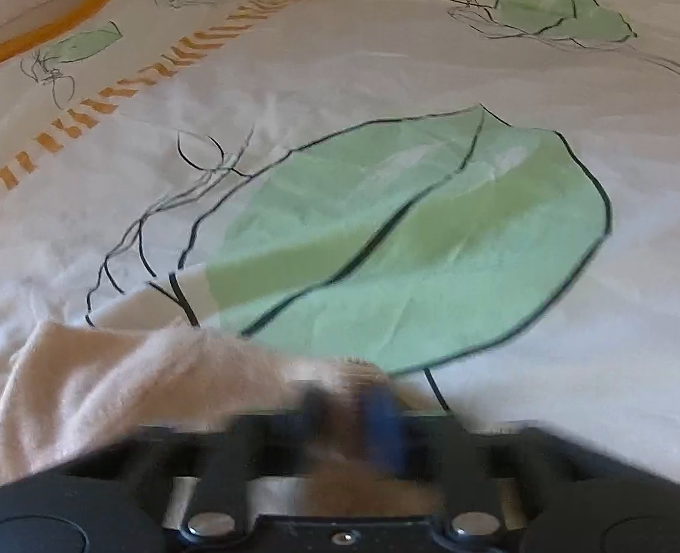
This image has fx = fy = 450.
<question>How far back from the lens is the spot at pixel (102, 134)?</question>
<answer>about 39.8 cm</answer>
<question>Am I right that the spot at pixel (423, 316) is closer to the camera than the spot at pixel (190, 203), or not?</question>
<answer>yep</answer>
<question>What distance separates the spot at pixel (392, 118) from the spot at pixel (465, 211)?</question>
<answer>about 14.3 cm</answer>
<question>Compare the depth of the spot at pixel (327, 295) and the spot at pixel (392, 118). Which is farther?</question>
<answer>the spot at pixel (392, 118)</answer>
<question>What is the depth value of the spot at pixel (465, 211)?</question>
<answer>about 23.0 cm</answer>
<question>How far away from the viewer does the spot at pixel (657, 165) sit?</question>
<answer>about 24.8 cm</answer>
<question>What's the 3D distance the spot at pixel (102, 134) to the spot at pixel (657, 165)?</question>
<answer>about 48.9 cm</answer>
